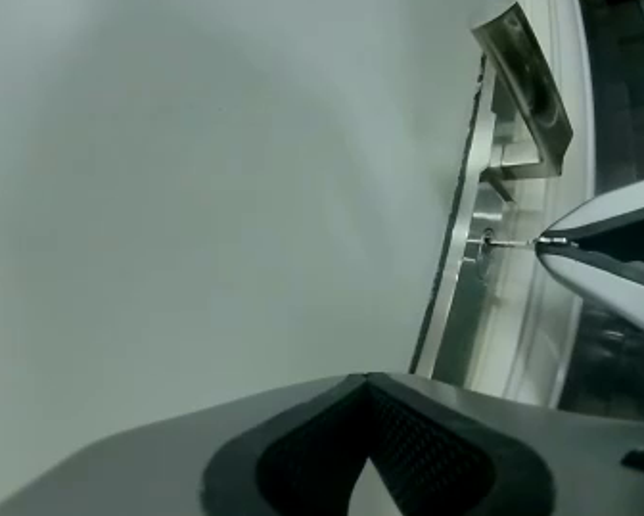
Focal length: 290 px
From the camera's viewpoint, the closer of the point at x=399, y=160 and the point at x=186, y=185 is the point at x=186, y=185.
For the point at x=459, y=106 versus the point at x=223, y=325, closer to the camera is the point at x=223, y=325.
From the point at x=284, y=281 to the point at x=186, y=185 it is 5cm.
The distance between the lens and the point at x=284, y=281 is 12cm.
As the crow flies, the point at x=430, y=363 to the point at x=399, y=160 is 13cm.
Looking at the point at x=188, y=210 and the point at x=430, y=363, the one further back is the point at x=430, y=363.
